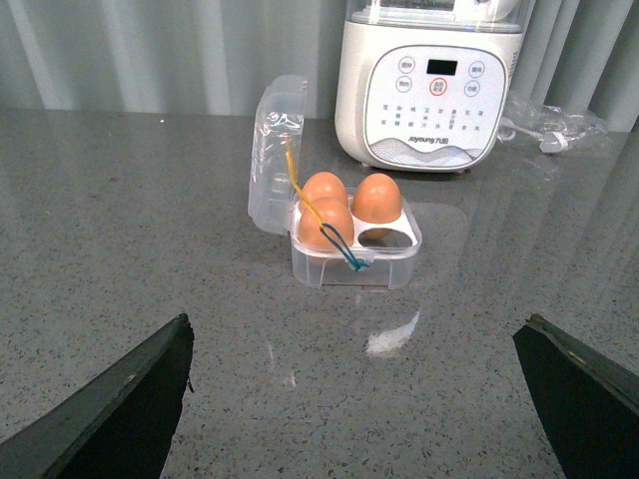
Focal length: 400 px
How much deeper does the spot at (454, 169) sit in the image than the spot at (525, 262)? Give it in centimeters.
~12.1 centimeters.

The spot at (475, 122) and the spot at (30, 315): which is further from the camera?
The spot at (475, 122).

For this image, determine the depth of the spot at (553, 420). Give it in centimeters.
~8.8 centimeters.

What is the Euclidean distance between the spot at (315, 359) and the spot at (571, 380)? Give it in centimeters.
~18.1 centimeters.

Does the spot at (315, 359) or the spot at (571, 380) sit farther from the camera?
The spot at (315, 359).

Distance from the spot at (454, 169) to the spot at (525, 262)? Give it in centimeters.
~16.2 centimeters.

